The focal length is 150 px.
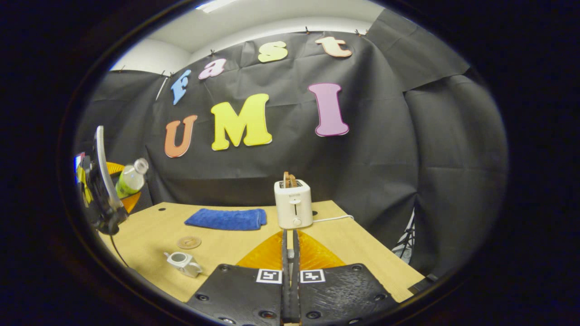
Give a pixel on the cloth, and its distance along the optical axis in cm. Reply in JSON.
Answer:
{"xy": [225, 218], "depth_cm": 60.4}

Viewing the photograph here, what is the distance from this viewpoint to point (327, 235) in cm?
42.8

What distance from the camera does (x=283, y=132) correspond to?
2.222ft

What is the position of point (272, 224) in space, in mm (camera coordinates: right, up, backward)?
(-57, -214, -560)

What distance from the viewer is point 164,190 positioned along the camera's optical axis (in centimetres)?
86.4

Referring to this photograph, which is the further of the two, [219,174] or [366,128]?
[219,174]

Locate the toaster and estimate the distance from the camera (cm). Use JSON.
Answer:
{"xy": [293, 204], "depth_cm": 47.3}

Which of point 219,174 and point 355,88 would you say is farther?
point 219,174

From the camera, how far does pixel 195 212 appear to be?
69.6cm

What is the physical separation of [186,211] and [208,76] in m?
1.014

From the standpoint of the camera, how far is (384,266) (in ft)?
0.726

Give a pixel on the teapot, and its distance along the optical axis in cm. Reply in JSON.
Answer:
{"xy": [183, 263], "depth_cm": 19.7}

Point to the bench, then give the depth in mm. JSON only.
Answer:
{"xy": [362, 253], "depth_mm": 298}

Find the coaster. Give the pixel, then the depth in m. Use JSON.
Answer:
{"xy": [189, 242], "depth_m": 0.387}

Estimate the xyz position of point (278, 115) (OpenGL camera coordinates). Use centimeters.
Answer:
(-4.2, 33.6, -66.9)

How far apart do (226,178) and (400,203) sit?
92.4 centimetres

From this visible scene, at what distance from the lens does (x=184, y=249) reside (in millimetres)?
336

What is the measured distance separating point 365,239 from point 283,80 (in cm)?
86.6

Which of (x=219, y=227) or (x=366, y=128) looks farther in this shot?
(x=366, y=128)

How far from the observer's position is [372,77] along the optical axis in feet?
1.694

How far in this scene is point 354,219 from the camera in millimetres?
683

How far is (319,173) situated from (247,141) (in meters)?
0.397
